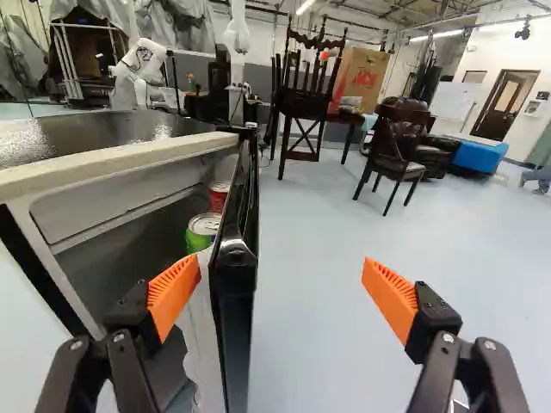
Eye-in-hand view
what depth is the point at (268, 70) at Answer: 346 centimeters
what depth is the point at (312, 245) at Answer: 146 centimeters
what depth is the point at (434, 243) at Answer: 166 centimeters
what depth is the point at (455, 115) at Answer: 603 centimeters
